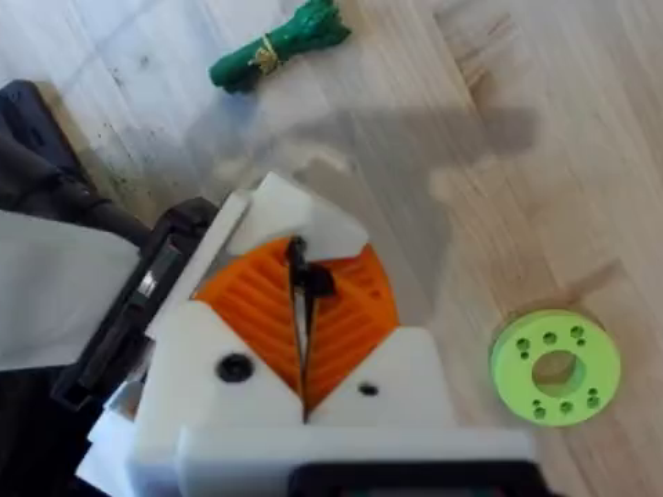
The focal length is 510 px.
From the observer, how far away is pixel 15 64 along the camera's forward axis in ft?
1.234

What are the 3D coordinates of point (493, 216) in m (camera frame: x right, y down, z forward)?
(0.119, -0.024, 0.383)

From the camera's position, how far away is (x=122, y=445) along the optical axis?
0.769 feet

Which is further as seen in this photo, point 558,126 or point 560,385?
point 560,385

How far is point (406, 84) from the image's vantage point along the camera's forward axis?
36.6 cm

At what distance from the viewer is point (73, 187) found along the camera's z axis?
226 mm

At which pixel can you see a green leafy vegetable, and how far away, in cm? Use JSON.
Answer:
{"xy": [276, 50], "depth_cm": 34.7}

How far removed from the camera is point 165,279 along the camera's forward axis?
0.664 feet

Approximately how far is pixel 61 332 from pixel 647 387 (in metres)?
0.414

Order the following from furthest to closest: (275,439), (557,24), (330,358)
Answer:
(557,24), (330,358), (275,439)

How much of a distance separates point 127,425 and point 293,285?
0.123 m

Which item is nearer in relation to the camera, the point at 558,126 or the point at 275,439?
the point at 275,439

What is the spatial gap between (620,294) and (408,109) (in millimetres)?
209

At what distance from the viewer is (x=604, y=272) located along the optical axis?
0.388m

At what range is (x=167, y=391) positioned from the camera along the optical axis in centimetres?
12.8

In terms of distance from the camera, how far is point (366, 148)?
377mm

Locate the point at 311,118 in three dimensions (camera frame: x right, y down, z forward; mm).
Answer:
(-15, -97, 374)

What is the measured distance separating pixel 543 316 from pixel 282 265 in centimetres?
27.2
